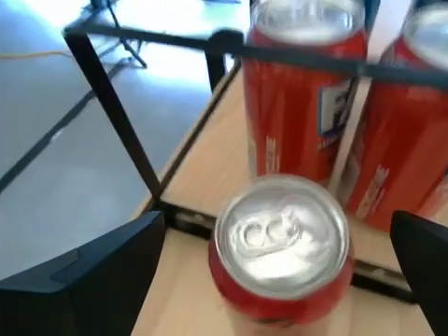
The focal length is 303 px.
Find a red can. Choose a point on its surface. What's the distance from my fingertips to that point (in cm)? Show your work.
Where the fingertips would meet: pixel (272, 224), depth ≈ 11.0 cm
Red can: pixel (281, 244), depth ≈ 12.1 cm
Forward = object depth - fingertip depth = 12.1 - 11.0 = 1.1 cm
Right of the fingertips ≈ 0.5 cm
Down from the fingertips ≈ 1.0 cm
Straight-line distance = sqrt(forward^2 + right^2 + down^2) = sqrt(1.1^2 + 0.5^2 + 1.0^2) = 1.6 cm
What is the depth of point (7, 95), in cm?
180.6
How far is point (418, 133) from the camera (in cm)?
13.7
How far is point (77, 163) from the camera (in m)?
1.440
